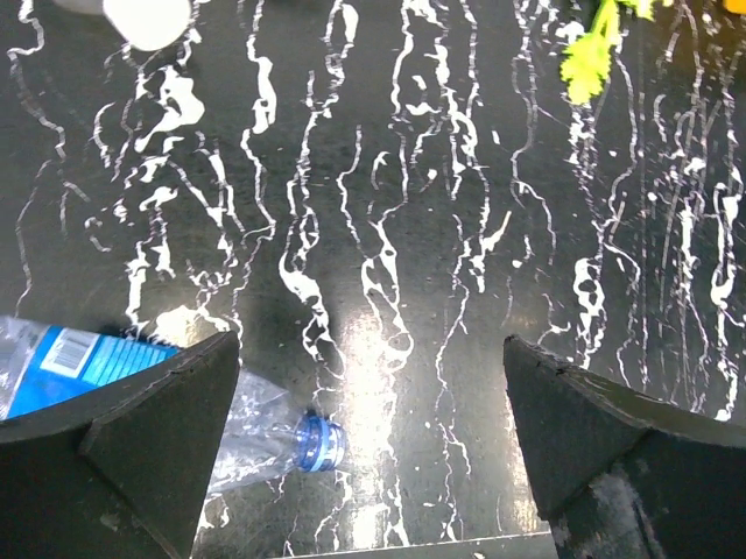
Query: Distance of the blue-labelled bottle at (50, 363) from the lens (millimetres)? Number only.
Result: 216
Query: Figure out whether the blue-labelled bottle at (50, 363) lies left or right of the hand.
Result: left
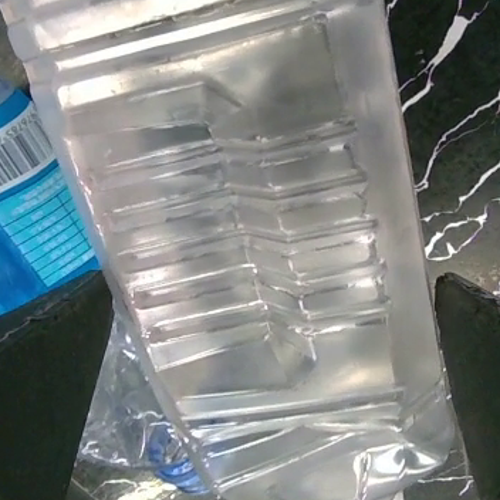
Query: Distance of the bottle at (195, 13) from the lens (millimetres)? Number only.
Result: 104
Query: Figure out whether the bottle at (195, 13) lies left or right of the hand.
Result: left
